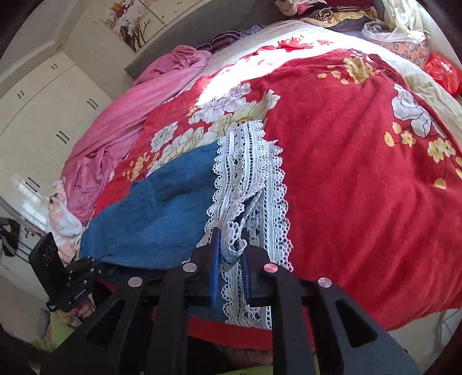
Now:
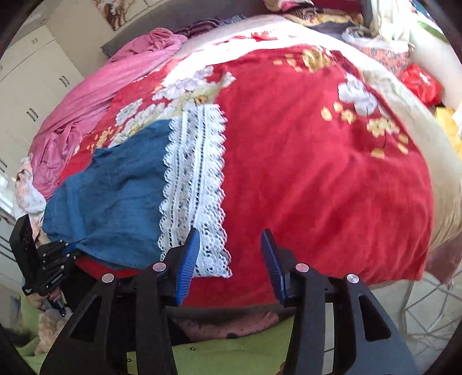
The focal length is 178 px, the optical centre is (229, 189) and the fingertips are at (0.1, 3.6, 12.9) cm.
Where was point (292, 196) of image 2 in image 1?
[366, 245]
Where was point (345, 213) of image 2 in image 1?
[414, 260]
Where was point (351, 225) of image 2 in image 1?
[418, 271]
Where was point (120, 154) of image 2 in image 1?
[161, 179]
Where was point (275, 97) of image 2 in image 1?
[332, 121]
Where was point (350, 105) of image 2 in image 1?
[407, 125]
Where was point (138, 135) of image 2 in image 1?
[179, 159]
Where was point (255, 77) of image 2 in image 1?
[302, 95]
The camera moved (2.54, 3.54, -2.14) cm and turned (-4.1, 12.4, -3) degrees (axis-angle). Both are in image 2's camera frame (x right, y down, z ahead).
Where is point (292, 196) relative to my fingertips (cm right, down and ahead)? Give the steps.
Match in image 1: (366, 245)
Lens distortion: too large to triangulate
Estimated depth ≈ 14.8 cm
Right of the camera ≈ 5.5 cm
Down from the camera ≈ 0.6 cm
From the fingertips = (right, down, depth) − fingertips = (5.5, 0.6, 14.8) − (0.1, 3.6, 12.9) = (5.4, -3.0, 1.9) cm
Is that point where the fingertips would close? no
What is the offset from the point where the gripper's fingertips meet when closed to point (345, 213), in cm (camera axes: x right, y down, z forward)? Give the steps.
Match in image 1: (414, 260)
Lens distortion: too large to triangulate
Estimated depth ≈ 12.6 cm
Right of the camera ≈ 9.9 cm
Down from the camera ≈ 2.1 cm
From the fingertips = (right, down, depth) − fingertips = (9.9, 2.1, 12.6) − (0.1, 3.6, 12.9) = (9.8, -1.5, -0.3) cm
Is that point where the fingertips would close? no
